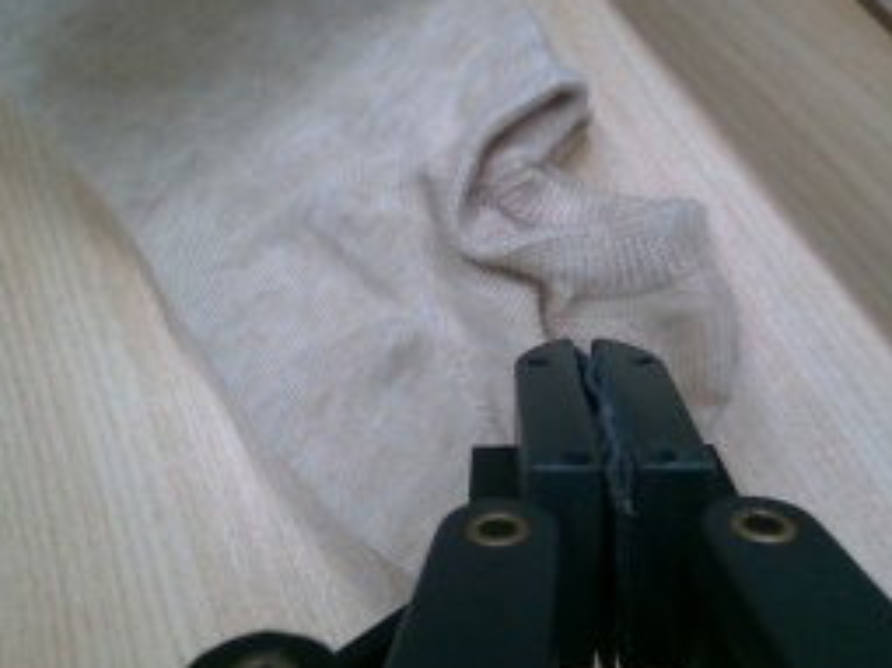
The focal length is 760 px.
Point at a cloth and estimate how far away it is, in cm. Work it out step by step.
Pixel: (302, 96)
Endpoints: (154, 277), (522, 12)
Span in pixels = √((522 - 154)² + (277 - 12)²) = 453 px
Actual span ≈ 9.0 cm
Depth = focal length · actual span / span in pixels = 760 · 9.0 / 453 = 15.1 cm
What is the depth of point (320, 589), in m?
0.120
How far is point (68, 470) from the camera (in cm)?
13.1
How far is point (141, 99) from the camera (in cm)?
15.2
